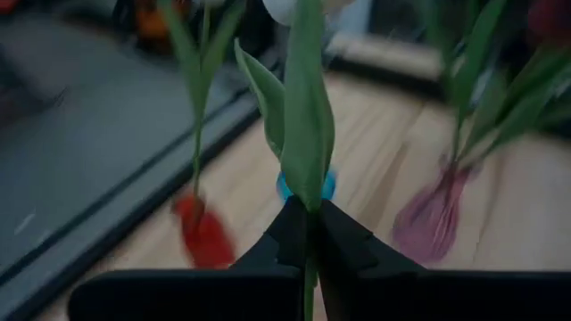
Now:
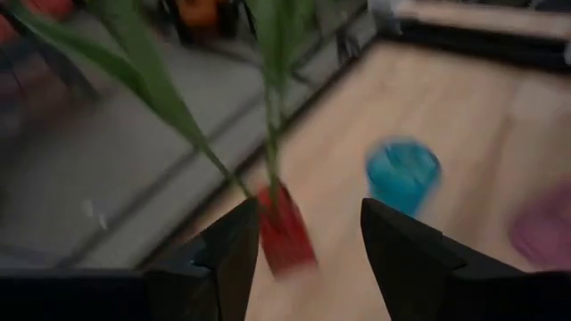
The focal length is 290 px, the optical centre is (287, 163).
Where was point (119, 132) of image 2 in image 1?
[66, 143]
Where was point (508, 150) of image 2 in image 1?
[401, 170]
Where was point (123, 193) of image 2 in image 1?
[68, 208]
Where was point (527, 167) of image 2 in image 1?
[413, 184]
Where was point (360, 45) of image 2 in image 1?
hidden
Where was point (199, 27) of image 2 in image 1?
[159, 40]
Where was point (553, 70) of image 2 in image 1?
[442, 106]
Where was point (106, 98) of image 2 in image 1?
[54, 107]
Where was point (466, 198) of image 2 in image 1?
[364, 209]
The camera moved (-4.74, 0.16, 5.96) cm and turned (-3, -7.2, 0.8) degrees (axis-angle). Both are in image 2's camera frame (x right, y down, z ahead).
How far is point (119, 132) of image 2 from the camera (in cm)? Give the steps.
Same point in image 1: (66, 143)
Lens distortion: small
Corrected for the turn = (66, 143) rotated by (3, 7.2, -0.8) degrees = (118, 133)
Parallax in x = 118 - 119 = -1 px, too small to triangulate
Depth ≈ 201.5 cm
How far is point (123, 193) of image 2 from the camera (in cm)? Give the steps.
Same point in image 1: (68, 208)
Lens distortion: small
Corrected for the turn = (68, 208) rotated by (3, 7.2, -0.8) degrees = (122, 192)
Parallax in x = 122 - 123 = -1 px, too small to triangulate
Depth ≈ 162.6 cm
